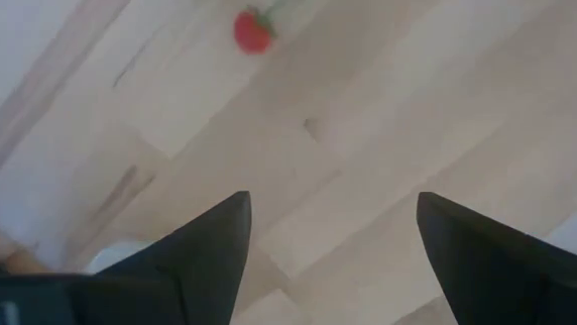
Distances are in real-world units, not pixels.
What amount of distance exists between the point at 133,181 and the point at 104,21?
12.0cm

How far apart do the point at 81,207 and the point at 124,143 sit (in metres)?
0.08

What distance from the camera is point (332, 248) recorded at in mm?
275

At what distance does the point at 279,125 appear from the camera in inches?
9.41

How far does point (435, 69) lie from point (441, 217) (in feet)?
0.52

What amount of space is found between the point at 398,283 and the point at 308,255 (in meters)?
0.08

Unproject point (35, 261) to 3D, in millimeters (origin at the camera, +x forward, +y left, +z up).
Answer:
(306, 232, -91)

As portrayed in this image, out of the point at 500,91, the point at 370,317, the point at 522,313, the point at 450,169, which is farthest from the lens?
the point at 370,317

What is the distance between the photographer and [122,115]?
9.71 inches

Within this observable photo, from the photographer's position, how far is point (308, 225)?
10.57 inches

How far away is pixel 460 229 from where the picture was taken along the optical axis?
3.14 inches

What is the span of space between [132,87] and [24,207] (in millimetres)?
154

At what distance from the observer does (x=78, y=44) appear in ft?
0.76

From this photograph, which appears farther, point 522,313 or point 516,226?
point 516,226

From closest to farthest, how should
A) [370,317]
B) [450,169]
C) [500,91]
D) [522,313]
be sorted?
1. [522,313]
2. [500,91]
3. [450,169]
4. [370,317]

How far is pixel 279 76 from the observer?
22.6 centimetres

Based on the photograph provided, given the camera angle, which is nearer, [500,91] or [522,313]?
[522,313]

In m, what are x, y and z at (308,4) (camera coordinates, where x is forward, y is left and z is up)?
(0.208, -0.013, 0.102)

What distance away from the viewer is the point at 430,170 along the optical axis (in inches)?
9.52

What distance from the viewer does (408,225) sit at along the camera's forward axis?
26.1cm

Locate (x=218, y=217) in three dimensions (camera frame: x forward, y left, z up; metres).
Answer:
(0.086, 0.018, -0.014)

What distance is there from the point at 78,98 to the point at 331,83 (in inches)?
7.41

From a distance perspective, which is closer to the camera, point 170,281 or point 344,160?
point 170,281
